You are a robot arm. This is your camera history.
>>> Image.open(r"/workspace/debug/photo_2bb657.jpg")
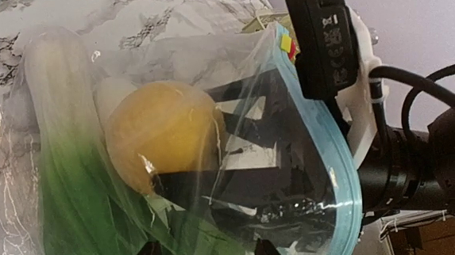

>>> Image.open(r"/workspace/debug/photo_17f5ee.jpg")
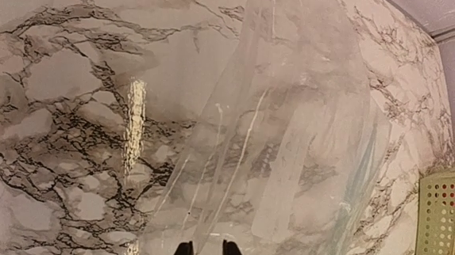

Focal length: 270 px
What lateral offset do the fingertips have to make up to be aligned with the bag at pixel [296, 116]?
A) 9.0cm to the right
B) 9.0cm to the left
A
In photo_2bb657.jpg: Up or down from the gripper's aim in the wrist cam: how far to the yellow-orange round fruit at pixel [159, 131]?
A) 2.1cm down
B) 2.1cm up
B
